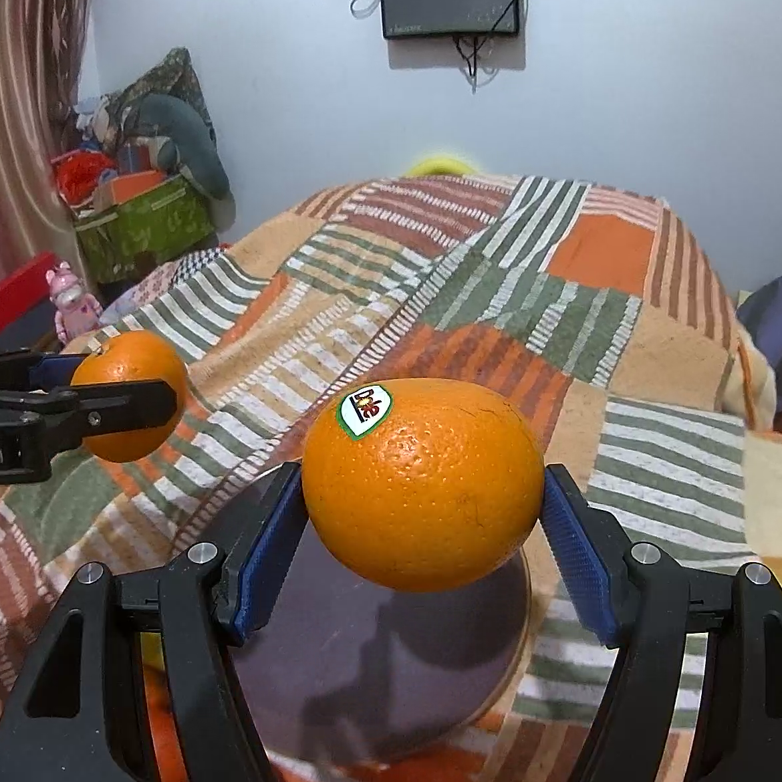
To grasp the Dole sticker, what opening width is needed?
1.4 centimeters
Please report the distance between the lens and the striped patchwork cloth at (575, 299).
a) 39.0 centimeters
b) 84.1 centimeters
a)
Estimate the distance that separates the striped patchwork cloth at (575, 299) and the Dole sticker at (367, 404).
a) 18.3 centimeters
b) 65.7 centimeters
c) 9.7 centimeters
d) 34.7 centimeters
d)
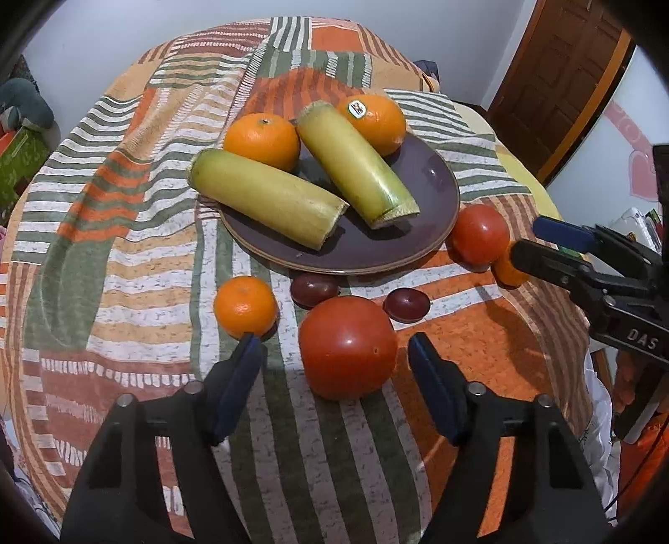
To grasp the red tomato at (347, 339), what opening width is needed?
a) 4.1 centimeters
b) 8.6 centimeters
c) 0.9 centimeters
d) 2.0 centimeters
a)
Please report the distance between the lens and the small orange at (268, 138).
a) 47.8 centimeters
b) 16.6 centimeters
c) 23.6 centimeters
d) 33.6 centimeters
b)
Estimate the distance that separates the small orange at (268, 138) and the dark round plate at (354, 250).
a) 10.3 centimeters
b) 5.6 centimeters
a)
